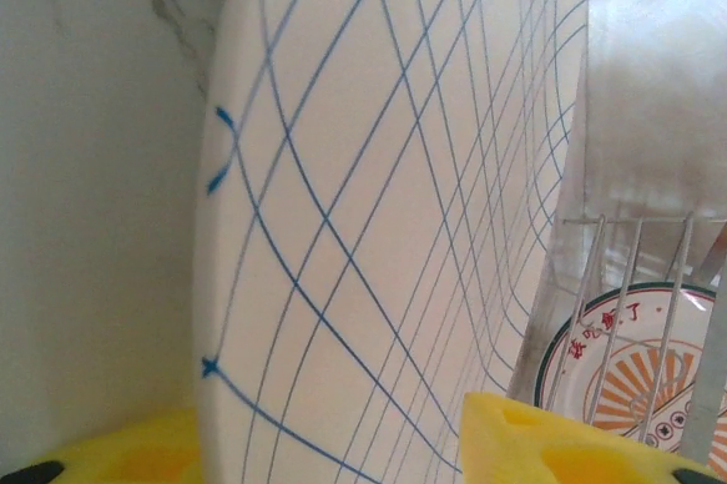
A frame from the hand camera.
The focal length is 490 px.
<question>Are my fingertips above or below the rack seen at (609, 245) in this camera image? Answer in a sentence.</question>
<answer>In the camera image, the fingertips are below the rack seen at (609, 245).</answer>
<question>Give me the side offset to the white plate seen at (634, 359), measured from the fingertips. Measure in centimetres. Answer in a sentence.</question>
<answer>The off-center distance of the white plate seen at (634, 359) from the gripper centerline is 18.6 centimeters to the right.</answer>
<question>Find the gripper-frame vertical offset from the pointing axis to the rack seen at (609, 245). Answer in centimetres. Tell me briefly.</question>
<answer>You'd move 9.2 centimeters down.</answer>
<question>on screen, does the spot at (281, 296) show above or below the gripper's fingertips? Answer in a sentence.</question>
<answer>In the shot, the spot at (281, 296) is above the gripper's fingertips.</answer>
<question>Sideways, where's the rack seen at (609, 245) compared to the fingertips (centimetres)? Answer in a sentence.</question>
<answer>The lateral shift required before the jaws line up with the rack is 17.7 centimeters to the right.</answer>
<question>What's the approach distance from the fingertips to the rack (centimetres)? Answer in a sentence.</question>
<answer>Only counting the approach direction, the rack is forward of the fingertip plane by 25.6 centimeters.</answer>
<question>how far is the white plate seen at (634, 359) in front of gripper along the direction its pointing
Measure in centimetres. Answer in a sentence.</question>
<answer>Looking down the gripper's axis, the fingertips are behind the white plate seen at (634, 359) by 19.7 centimeters.</answer>
